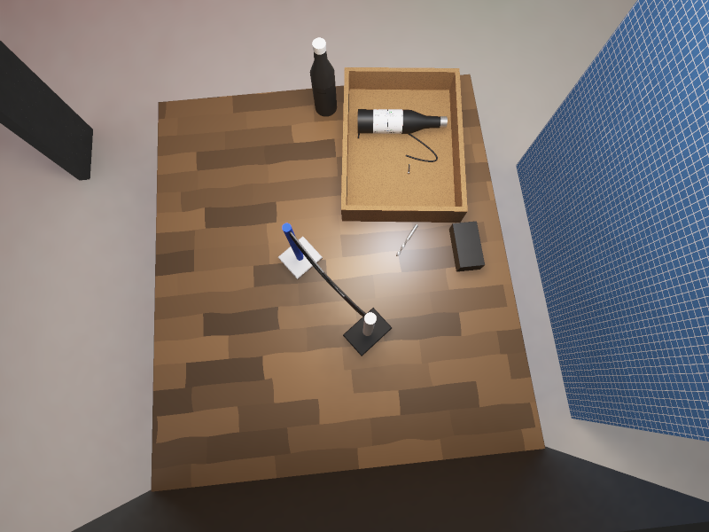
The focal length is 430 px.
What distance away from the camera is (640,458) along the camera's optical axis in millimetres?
1521

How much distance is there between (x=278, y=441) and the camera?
964mm

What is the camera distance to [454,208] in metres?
1.025

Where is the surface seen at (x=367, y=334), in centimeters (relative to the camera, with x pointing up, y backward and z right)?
(-15.6, -97.9, 2.9)

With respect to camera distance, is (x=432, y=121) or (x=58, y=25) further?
(x=58, y=25)

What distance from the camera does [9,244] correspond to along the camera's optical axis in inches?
68.40

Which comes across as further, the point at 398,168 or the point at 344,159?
the point at 398,168

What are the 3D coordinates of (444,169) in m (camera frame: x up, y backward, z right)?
(0.252, -1.131, 0.235)

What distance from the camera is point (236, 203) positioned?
1.112 m

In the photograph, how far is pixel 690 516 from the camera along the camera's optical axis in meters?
0.488

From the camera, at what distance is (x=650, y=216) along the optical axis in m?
1.059

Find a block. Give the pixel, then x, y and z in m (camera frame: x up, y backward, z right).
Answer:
[466,246], at (0.046, -1.035, 0.269)

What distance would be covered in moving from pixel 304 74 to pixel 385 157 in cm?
102.7

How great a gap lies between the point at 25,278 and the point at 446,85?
1719mm

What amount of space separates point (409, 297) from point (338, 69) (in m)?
1.330

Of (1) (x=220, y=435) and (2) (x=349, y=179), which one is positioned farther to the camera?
(2) (x=349, y=179)

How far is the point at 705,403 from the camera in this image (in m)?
0.950

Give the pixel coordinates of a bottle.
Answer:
[323,80]

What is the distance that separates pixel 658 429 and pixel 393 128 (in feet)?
3.378
